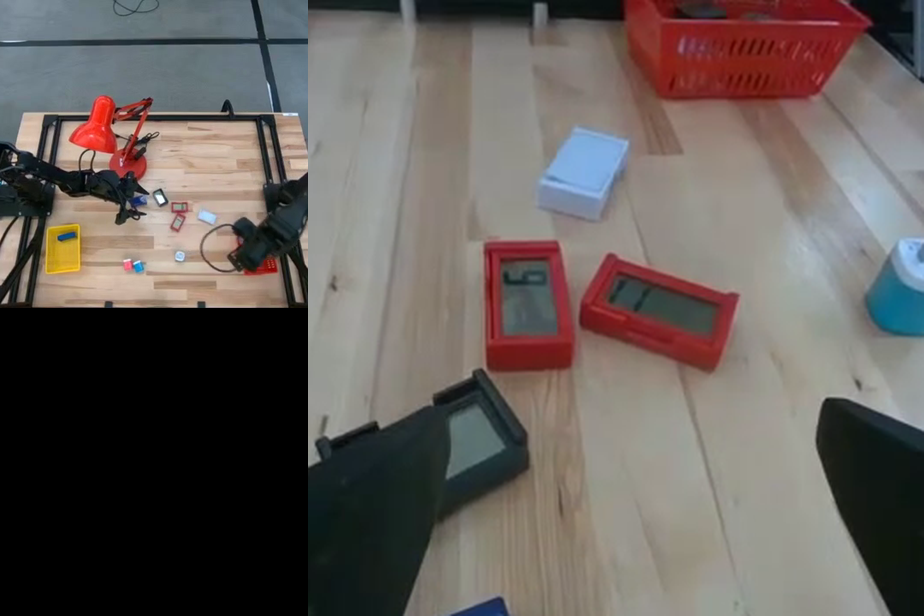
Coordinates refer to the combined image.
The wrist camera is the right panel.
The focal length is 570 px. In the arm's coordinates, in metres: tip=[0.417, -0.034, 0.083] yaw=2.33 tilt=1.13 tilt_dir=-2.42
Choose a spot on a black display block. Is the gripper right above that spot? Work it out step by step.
Black display block: at (483, 437)
Spot straight below the gripper: (601, 598)
Gap right in the picture ≈ -0.042 m
Gap up in the picture ≈ 0.048 m
Picture right, in the arm's axes = (cos(yaw), sin(yaw)) = (cos(2.33), sin(2.33)) = (-0.688, 0.725)
Picture up, in the arm's axes = (-sin(yaw), cos(yaw)) = (-0.725, -0.688)
Move = gap right × picture right + gap up × picture up = -0.042 × (-0.688, 0.725) + 0.048 × (-0.725, -0.688) = (-0.006, -0.063) m
Goal = tip + move = (0.417, -0.034) + (-0.006, -0.063) = (0.411, -0.097) m
Distance to move = √((-0.006)² + (-0.063)²) = 0.063 m
Lined up (within 0.02 m)? 0.063 ≥ 0.02, so no
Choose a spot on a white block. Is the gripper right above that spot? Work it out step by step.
White block: at (584, 172)
Spot straight below the gripper: (601, 598)
Gap right in the picture ≈ -0.008 m
Gap up in the picture ≈ 0.208 m
Picture right, in the arm's axes = (cos(yaw), sin(yaw)) = (cos(2.33), sin(2.33)) = (-0.688, 0.725)
Picture up, in the arm's axes = (-sin(yaw), cos(yaw)) = (-0.725, -0.688)
Move = gap right × picture right + gap up × picture up = -0.008 × (-0.688, 0.725) + 0.208 × (-0.725, -0.688) = (-0.145, -0.149) m
Goal = tip + move = (0.417, -0.034) + (-0.145, -0.149) = (0.272, -0.183) m
Distance to move = √((-0.145)² + (-0.149)²) = 0.208 m
Lined up (within 0.02 m)? 0.208 ≥ 0.02, so no
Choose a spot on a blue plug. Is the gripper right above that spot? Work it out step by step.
Blue plug: at (917, 287)
Spot straight below the gripper: (601, 598)
Gap right in the picture ≈ 0.136 m
Gap up in the picture ≈ 0.120 m
Picture right, in the arm's axes = (cos(yaw), sin(yaw)) = (cos(2.33), sin(2.33)) = (-0.688, 0.725)
Picture up, in the arm's axes = (-sin(yaw), cos(yaw)) = (-0.725, -0.688)
Move = gap right × picture right + gap up × picture up = 0.136 × (-0.688, 0.725) + 0.120 × (-0.725, -0.688) = (-0.181, 0.016) m
Goal = tip + move = (0.417, -0.034) + (-0.181, 0.016) = (0.236, -0.018) m
Distance to move = √((-0.181)² + 0.016²) = 0.182 m
Lined up (within 0.02 m)? 0.182 ≥ 0.02, so no
